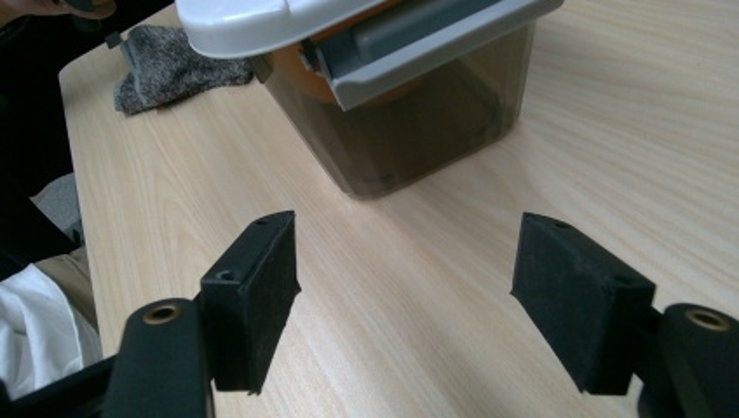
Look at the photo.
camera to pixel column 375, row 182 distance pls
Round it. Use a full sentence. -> Pixel column 375, row 182 is at a depth of 9 in.
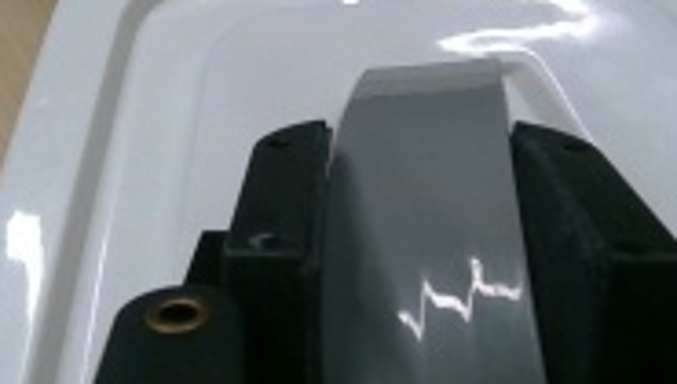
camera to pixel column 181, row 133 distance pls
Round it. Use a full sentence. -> Pixel column 181, row 133 is at a depth of 6 in.
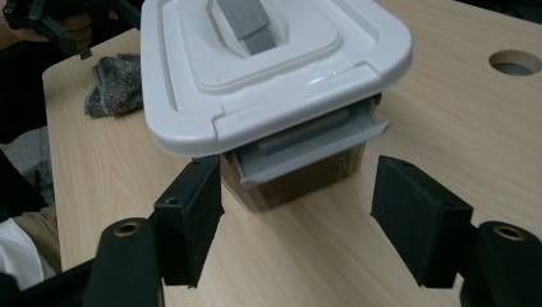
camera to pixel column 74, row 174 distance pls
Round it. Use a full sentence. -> Pixel column 74, row 174 is at a depth of 13 in.
